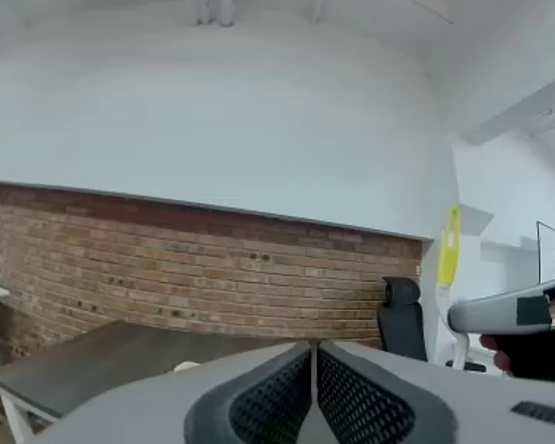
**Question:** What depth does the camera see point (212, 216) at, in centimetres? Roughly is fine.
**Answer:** It's about 122 cm away.

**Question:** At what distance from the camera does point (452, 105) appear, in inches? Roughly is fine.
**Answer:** 51 in or so.

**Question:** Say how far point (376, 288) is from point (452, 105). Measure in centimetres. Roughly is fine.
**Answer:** About 153 cm.

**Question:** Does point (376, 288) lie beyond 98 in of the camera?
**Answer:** No.

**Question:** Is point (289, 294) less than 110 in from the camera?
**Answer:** Yes.

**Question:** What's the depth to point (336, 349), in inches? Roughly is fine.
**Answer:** 4 in, roughly.

